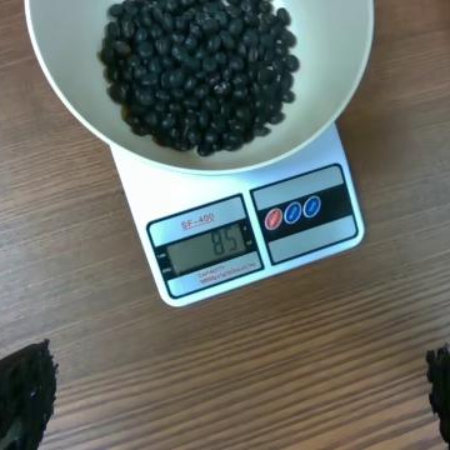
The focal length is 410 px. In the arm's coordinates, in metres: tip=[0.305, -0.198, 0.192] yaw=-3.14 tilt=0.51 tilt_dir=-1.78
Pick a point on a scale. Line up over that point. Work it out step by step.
Scale: at (316, 244)
Where the gripper would land: (220, 284)
Gap right in the image ~ 0.068 m
Gap up in the image ~ 0.029 m
Image right, in the arm's axes = (cos(yaw), sin(yaw)) = (cos(-3.14), sin(-3.14)) = (-1.000, -0.002)
Image up, in the arm's axes = (-sin(yaw), cos(yaw)) = (0.002, -1.000)
Move = gap right * image right + gap up * image up = 0.068 * (-1.000, -0.002) + 0.029 * (0.002, -1.000) = (-0.068, -0.029) m
Target = tip + move = (0.305, -0.198) + (-0.068, -0.029) = (0.237, -0.227) m
Distance to move = sqrt((-0.068)**2 + (-0.029)**2) = 0.074 m
Lined up already (within 0.02 m)? 0.074 >= 0.02, so no
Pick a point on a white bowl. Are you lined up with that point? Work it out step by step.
White bowl: at (345, 75)
Where the gripper would land: (220, 284)
Gap right in the image ~ 0.061 m
Gap up in the image ~ 0.119 m
Image right, in the arm's axes = (cos(yaw), sin(yaw)) = (cos(-3.14), sin(-3.14)) = (-1.000, -0.002)
Image up, in the arm's axes = (-sin(yaw), cos(yaw)) = (0.002, -1.000)
Move = gap right * image right + gap up * image up = 0.061 * (-1.000, -0.002) + 0.119 * (0.002, -1.000) = (-0.061, -0.119) m
Target = tip + move = (0.305, -0.198) + (-0.061, -0.119) = (0.244, -0.317) m
Distance to move = sqrt((-0.061)**2 + (-0.119)**2) = 0.134 m
Lined up (within 0.02 m)? 0.134 >= 0.02, so no
